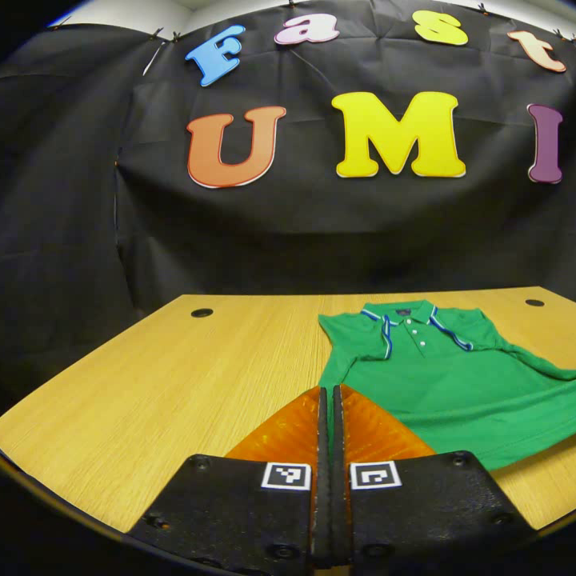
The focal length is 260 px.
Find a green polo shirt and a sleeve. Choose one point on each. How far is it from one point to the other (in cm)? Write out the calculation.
Green polo shirt: pixel (482, 397), depth ≈ 23.1 cm
Sleeve: pixel (358, 341), depth ≈ 40.2 cm
Gap across the image ≈ 13.6 cm
Depth gap = 40.2 − 23.1 = 17.1 cm
Straight-line distance = √(gap across the image² + depth gap²) = √(13.6² + 17.1²) = 21.8 cm
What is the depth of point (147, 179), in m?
0.61
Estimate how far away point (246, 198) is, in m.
0.64
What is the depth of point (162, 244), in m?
0.70
